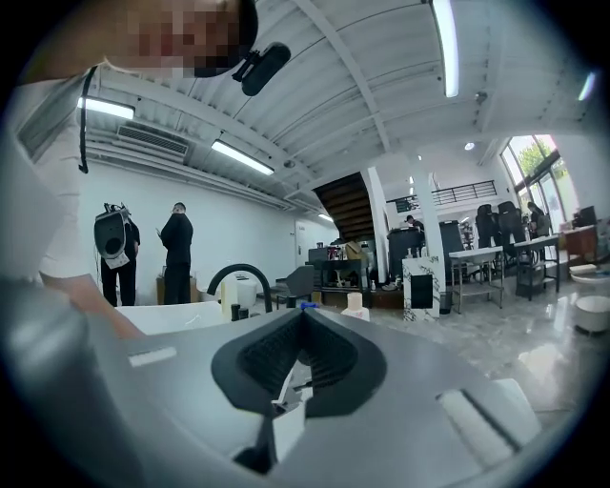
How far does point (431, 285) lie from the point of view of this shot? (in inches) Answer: The camera is 55 inches from point (431, 285).
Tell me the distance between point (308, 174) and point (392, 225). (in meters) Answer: My estimate is 2.44 meters.
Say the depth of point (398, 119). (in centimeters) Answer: About 166 centimeters.
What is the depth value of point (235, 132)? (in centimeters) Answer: The camera is 177 centimeters from point (235, 132).
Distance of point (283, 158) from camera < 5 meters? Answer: Yes
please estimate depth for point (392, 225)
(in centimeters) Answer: That's 335 centimeters.
